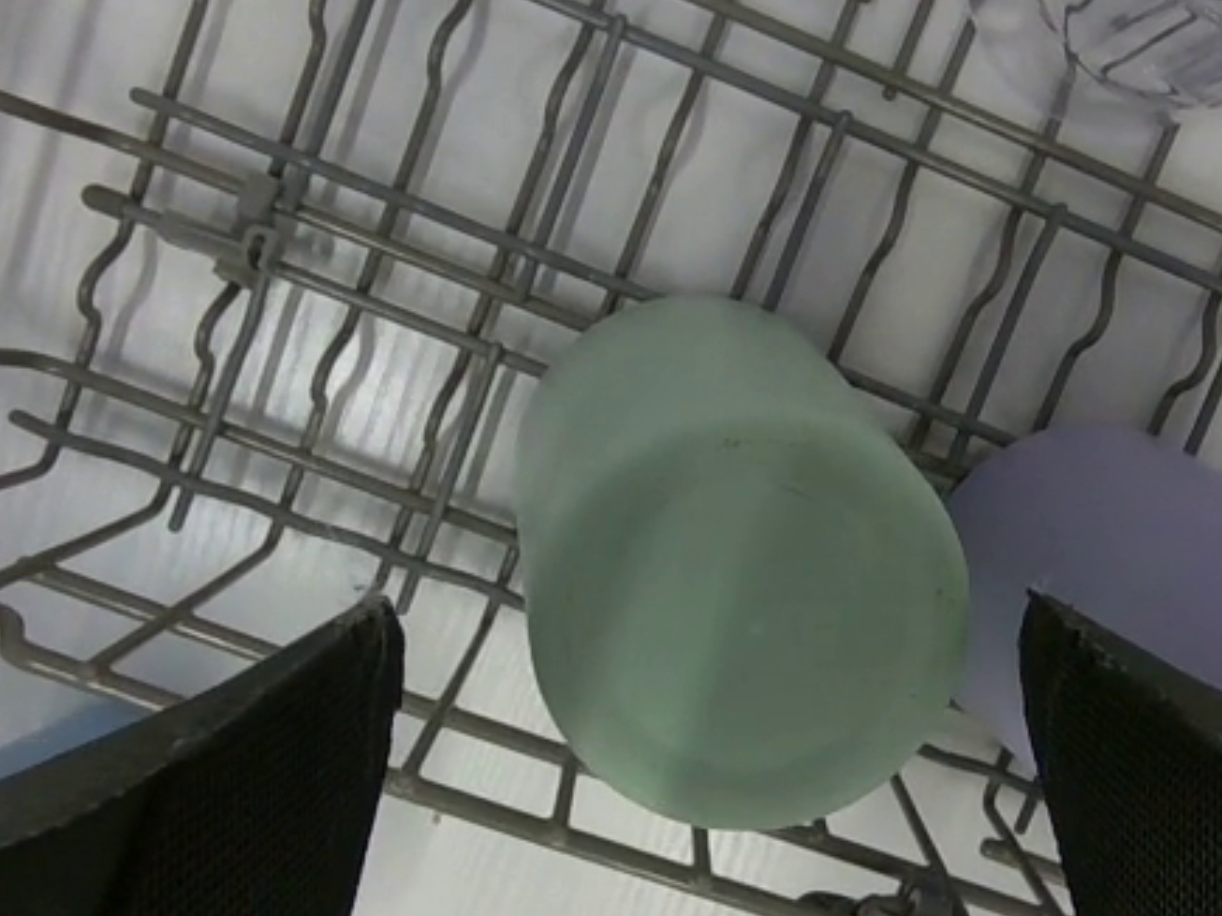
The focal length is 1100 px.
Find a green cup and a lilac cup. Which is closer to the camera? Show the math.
Green cup: pixel (745, 580), depth ~ 14.6 cm
Lilac cup: pixel (1096, 518), depth ~ 21.9 cm
Comparison: 14.6 < 21.9
Answer: green cup
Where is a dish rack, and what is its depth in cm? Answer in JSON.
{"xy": [448, 288], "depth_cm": 27.3}
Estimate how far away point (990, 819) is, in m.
0.302
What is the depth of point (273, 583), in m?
0.284
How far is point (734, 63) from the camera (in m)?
0.270
